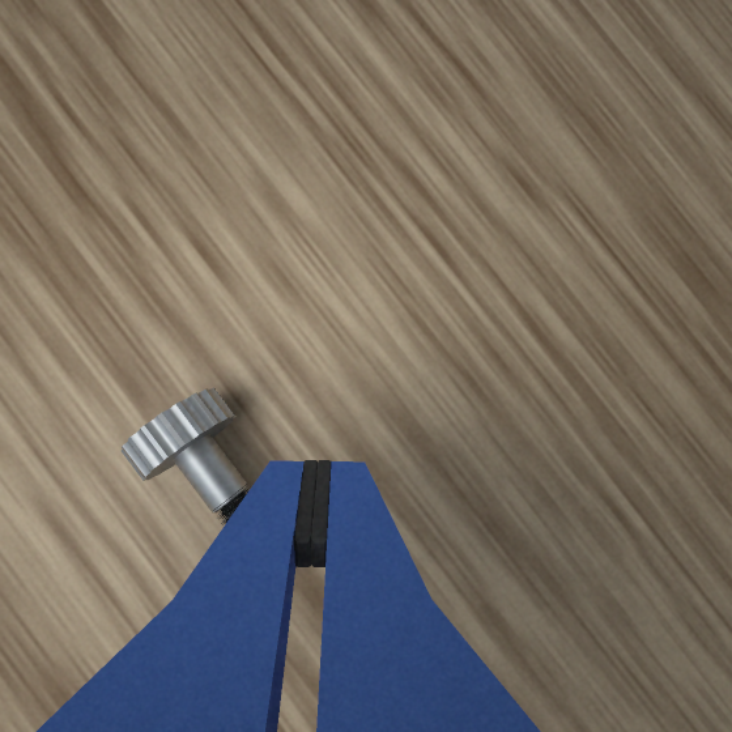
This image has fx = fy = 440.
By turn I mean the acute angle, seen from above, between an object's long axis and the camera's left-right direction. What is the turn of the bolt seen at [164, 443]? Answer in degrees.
52 degrees
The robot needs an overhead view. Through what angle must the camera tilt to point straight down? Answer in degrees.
5 degrees
